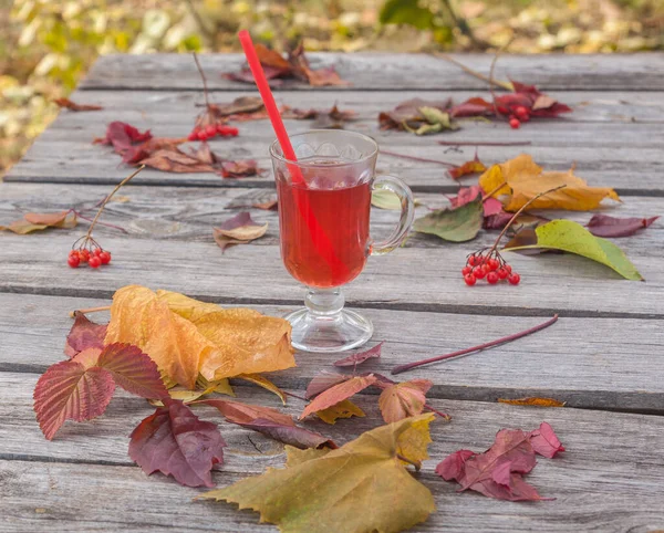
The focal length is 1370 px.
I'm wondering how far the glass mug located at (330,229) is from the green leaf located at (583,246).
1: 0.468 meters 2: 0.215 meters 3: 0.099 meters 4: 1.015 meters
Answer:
2
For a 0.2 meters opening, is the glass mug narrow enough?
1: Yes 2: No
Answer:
1
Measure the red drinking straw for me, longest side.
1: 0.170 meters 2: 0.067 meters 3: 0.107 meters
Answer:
1
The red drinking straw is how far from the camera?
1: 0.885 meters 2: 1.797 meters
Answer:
1
